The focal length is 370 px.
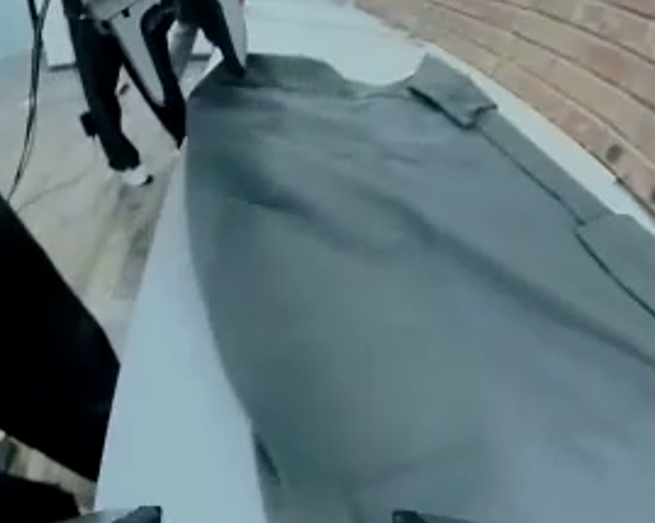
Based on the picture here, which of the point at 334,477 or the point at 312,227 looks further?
the point at 312,227

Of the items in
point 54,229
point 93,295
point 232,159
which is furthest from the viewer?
point 54,229

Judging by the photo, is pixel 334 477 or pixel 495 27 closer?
pixel 334 477

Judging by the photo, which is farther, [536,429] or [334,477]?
[536,429]

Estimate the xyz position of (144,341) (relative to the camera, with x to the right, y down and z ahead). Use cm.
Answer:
(-9.7, 4.1, 17.7)

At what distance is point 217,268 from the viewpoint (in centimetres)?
21.3

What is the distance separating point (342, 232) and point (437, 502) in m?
0.164

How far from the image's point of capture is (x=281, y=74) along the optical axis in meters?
0.391

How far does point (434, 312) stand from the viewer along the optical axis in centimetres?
20.6

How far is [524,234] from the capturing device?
276 millimetres

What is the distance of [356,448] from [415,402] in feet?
0.120

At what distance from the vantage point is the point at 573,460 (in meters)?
0.151

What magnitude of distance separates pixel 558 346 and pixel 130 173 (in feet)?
6.182

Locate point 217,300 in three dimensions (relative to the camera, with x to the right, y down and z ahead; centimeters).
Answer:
(-6.1, 2.1, 19.8)

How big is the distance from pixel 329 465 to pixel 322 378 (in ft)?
0.137

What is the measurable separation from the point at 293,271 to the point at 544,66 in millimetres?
743

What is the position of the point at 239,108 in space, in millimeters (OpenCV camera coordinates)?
(-79, -148, 341)

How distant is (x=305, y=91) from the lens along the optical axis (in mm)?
393

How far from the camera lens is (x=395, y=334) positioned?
189mm

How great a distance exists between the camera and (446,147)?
36.6cm

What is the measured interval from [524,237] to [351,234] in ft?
0.456

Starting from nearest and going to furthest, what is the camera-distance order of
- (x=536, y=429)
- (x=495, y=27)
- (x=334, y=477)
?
(x=334, y=477), (x=536, y=429), (x=495, y=27)

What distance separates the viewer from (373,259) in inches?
8.99
